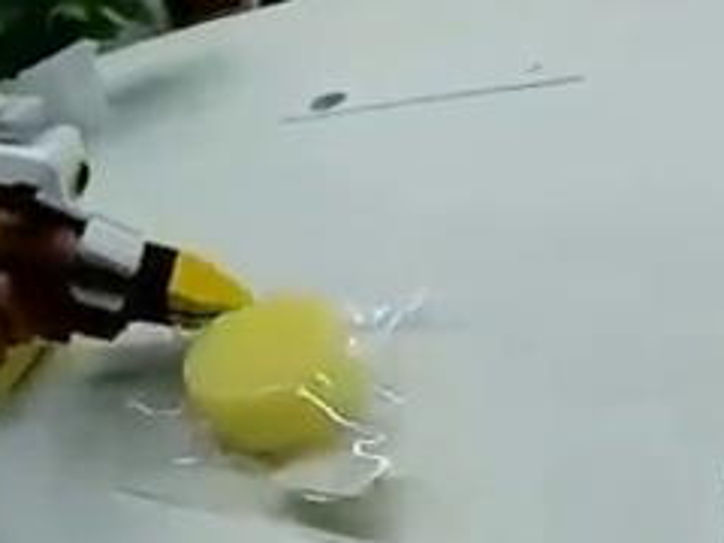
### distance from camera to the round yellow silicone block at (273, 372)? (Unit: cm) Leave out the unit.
26.7

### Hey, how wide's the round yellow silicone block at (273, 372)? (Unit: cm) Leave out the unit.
7.2

